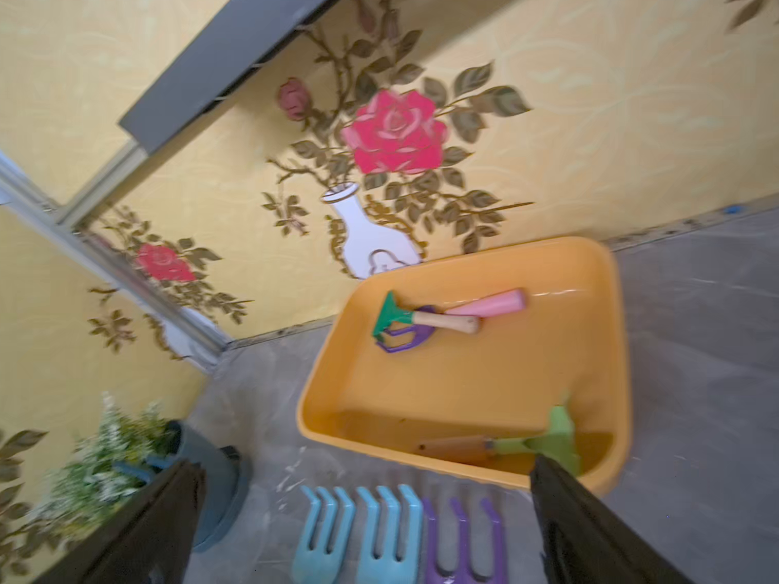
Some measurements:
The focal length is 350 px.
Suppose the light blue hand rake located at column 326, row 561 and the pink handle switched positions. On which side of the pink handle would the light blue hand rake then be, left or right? Right.
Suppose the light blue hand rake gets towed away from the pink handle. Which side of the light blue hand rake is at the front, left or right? Left.
